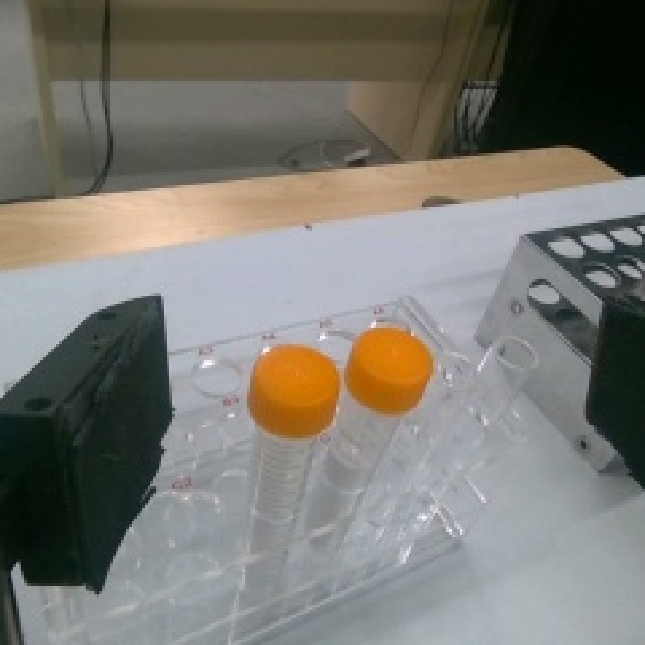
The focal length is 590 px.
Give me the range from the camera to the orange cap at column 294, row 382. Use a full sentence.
From the viewpoint of this photo, the orange cap at column 294, row 382 is 13.2 cm away.
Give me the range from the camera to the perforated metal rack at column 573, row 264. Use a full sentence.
From the viewpoint of this photo, the perforated metal rack at column 573, row 264 is 28.4 cm away.
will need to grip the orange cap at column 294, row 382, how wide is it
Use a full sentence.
The physical width of the orange cap at column 294, row 382 comes out to 1.9 cm.
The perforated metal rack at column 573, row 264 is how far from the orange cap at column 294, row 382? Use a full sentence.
Measured in 3D, the distance from the orange cap at column 294, row 382 to the perforated metal rack at column 573, row 264 is 20.4 cm.
